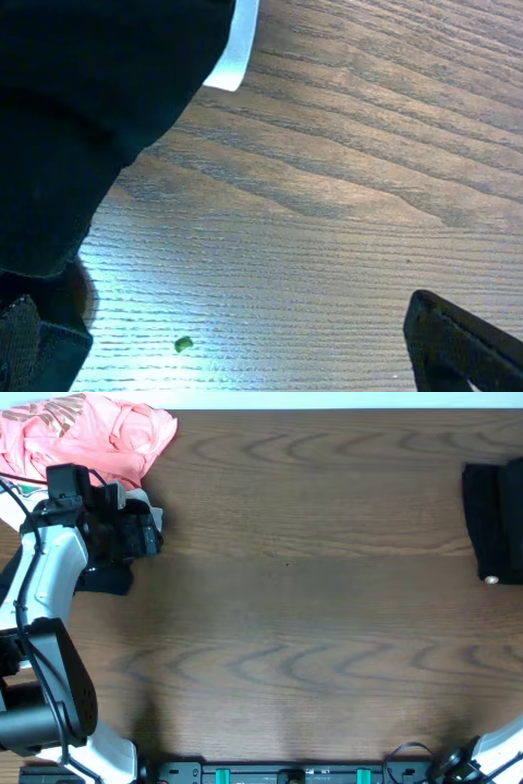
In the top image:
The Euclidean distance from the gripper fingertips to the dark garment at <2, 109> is 8.6 centimeters.
